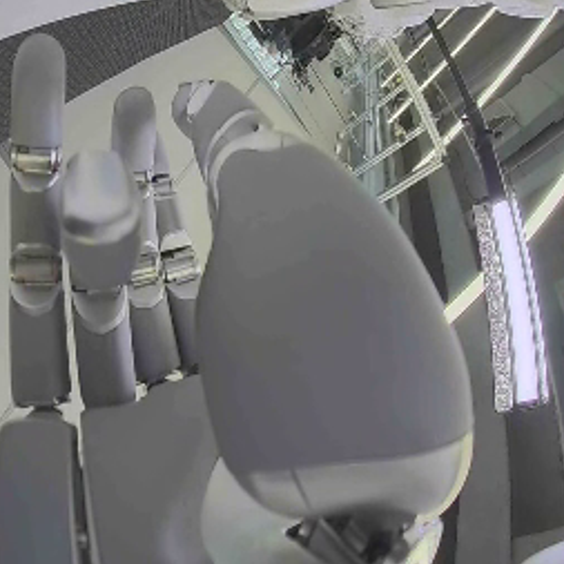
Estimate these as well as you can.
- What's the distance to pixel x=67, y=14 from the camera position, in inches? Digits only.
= 6.7
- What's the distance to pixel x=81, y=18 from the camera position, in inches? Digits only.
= 7.5
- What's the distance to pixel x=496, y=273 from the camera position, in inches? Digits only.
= 22.2
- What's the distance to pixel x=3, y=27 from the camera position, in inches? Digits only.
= 4.6
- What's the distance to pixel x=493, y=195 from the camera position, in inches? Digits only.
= 23.3
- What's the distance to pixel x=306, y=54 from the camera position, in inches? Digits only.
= 59.6
